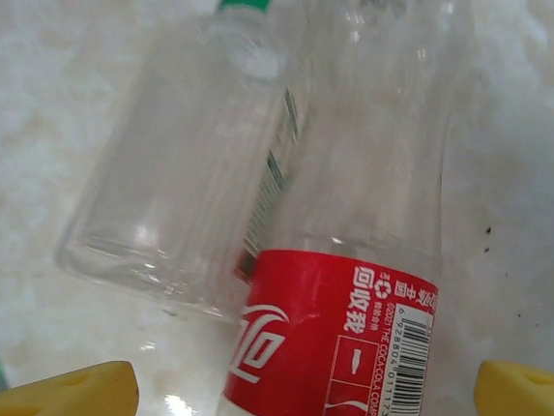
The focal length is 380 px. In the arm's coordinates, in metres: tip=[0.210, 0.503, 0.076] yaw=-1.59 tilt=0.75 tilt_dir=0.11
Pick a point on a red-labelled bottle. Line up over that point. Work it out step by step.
Red-labelled bottle: pixel (333, 367)
Where the gripper would land: (307, 379)
Gap right in the picture: about 0.007 m
Gap up in the picture: about 0.003 m
Picture right, in the arm's axes = (cos(yaw), sin(yaw)) = (cos(-1.59), sin(-1.59)) = (-0.019, -1.000)
Picture up, in the arm's axes = (-sin(yaw), cos(yaw)) = (1.000, -0.019)
Move = gap right * picture right + gap up * picture up = 0.007 * (-0.019, -1.000) + 0.003 * (1.000, -0.019) = (0.003, -0.007) m
New position = tip + move = (0.210, 0.503) + (0.003, -0.007) = (0.213, 0.496) m
Distance to move = sqrt(0.003^2 + (-0.007)^2) = 0.008 m
Already lined up (within 0.02 m)? 0.008 < 0.02, so yes
